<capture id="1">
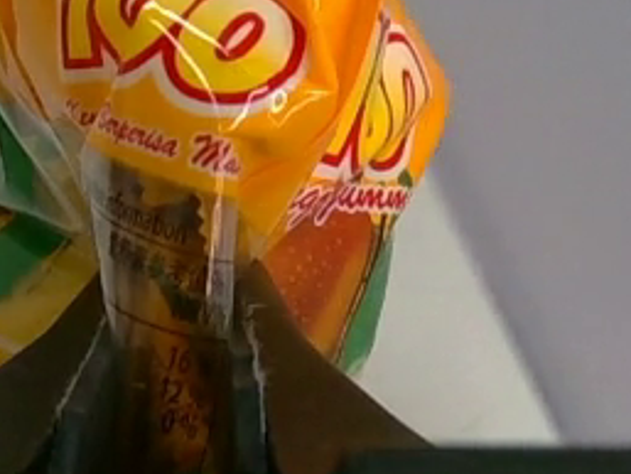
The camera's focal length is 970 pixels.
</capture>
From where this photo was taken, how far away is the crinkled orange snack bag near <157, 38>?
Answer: 11.9cm from the camera.
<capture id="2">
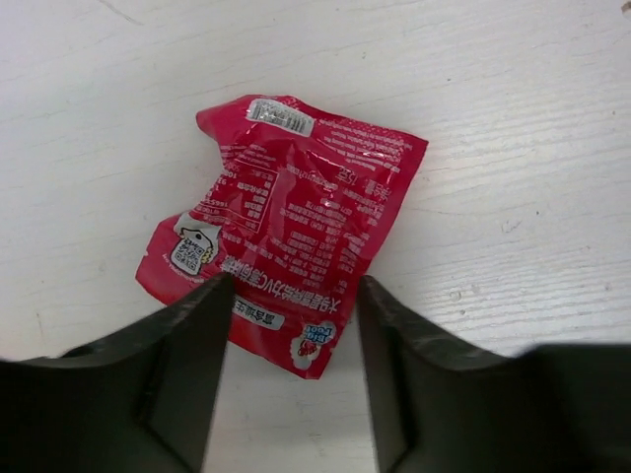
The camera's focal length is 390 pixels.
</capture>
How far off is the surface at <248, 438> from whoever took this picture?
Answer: Looks like 17.2cm.
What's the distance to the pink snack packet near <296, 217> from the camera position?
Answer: I'd say 13.0cm.
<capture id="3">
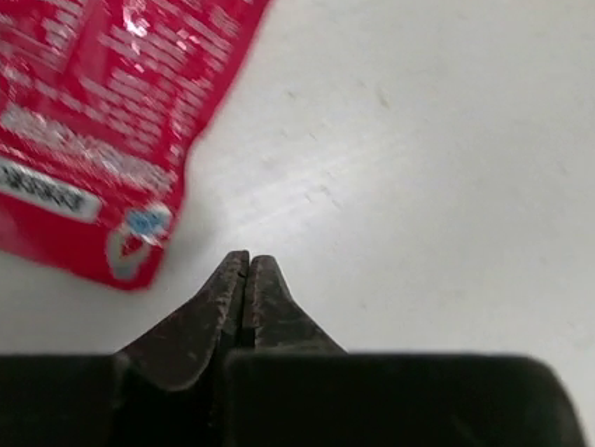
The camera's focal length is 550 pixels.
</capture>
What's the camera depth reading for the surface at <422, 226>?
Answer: 20.5cm, roughly.
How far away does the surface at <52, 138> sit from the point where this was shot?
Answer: It's roughly 14.3cm from the lens.
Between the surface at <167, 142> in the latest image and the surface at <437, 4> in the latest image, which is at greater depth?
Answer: The surface at <437, 4> in the latest image is the more distant one.
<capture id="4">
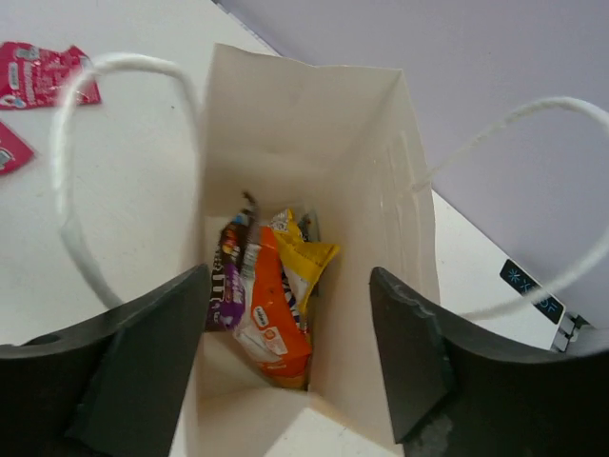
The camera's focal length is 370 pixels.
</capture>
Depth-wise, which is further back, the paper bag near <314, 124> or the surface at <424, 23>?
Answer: The surface at <424, 23>, by depth.
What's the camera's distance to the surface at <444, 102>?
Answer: Roughly 42.9cm.
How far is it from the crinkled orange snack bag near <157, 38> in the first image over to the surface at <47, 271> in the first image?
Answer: Straight line: 6.4cm.
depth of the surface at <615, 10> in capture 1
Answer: It's 56.4cm away.
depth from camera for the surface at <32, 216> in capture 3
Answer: Somewhere near 14.7cm.
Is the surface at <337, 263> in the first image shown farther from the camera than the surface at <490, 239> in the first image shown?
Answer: No.
